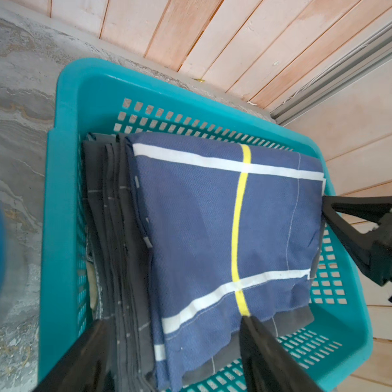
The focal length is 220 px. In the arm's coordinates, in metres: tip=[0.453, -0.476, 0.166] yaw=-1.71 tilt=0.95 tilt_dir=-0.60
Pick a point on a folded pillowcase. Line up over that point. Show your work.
Folded pillowcase: at (198, 230)
Where the gripper would land: (128, 310)
Gap right in the image ≈ 0.051 m
Gap up in the image ≈ 0.053 m
Image right, in the arm's axes = (cos(yaw), sin(yaw)) = (cos(-1.71), sin(-1.71)) = (-0.139, -0.990)
Image up, in the arm's axes = (-sin(yaw), cos(yaw)) = (0.990, -0.139)
Move = gap right * image right + gap up * image up = 0.051 * (-0.139, -0.990) + 0.053 * (0.990, -0.139) = (0.045, -0.058) m
New position = tip + move = (0.453, -0.476) + (0.045, -0.058) = (0.498, -0.534) m
Distance to move = sqrt(0.045^2 + (-0.058)^2) = 0.073 m
Lined up to begin with (within 0.02 m)? 0.073 >= 0.02, so no
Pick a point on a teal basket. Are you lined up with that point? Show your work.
Teal basket: at (56, 203)
Where the gripper would land: (128, 310)
Gap right in the image ≈ -0.051 m
Gap up in the image ≈ 0.055 m
Image right, in the arm's axes = (cos(yaw), sin(yaw)) = (cos(-1.71), sin(-1.71)) = (-0.139, -0.990)
Image up, in the arm's axes = (-sin(yaw), cos(yaw)) = (0.990, -0.139)
Move = gap right * image right + gap up * image up = -0.051 * (-0.139, -0.990) + 0.055 * (0.990, -0.139) = (0.062, 0.043) m
New position = tip + move = (0.453, -0.476) + (0.062, 0.043) = (0.515, -0.433) m
Distance to move = sqrt(0.062^2 + 0.043^2) = 0.075 m
Lined up (within 0.02 m)? 0.075 >= 0.02, so no
